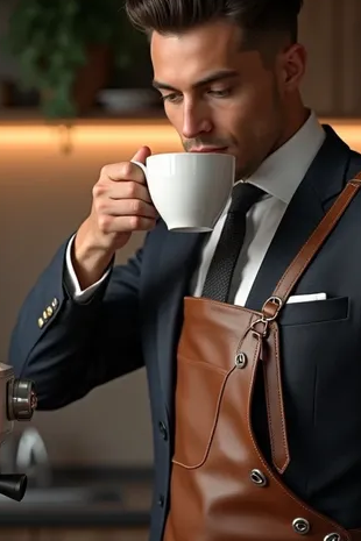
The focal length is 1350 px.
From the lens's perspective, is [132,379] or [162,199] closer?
[162,199]

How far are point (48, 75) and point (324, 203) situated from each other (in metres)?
1.86

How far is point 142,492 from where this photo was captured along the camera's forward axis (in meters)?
3.54

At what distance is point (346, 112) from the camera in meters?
3.56

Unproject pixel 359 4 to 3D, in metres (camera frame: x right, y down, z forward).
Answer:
(0.47, -0.70, 3.53)

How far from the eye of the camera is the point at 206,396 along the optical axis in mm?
1866

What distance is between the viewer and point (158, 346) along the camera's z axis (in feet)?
6.57

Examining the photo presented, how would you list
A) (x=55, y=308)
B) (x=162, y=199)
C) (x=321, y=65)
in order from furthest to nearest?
(x=321, y=65), (x=55, y=308), (x=162, y=199)

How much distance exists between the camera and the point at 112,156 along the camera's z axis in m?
3.86

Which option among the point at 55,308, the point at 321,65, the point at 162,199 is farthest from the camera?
the point at 321,65

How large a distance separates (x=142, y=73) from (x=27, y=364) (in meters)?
1.92

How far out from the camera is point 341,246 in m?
1.81

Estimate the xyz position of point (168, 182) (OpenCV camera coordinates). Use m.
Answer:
(-0.02, -0.11, 1.68)

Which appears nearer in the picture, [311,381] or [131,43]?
[311,381]

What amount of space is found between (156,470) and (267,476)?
0.27m

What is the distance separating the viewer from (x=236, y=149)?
1.83m

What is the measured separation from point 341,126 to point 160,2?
6.50ft

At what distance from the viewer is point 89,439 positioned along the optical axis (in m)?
3.90

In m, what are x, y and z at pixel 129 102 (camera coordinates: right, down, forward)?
(-0.14, -0.45, 3.63)

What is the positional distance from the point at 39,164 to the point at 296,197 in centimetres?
209

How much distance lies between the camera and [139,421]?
3.90m

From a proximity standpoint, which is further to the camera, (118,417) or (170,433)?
(118,417)

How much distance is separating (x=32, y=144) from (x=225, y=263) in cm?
203
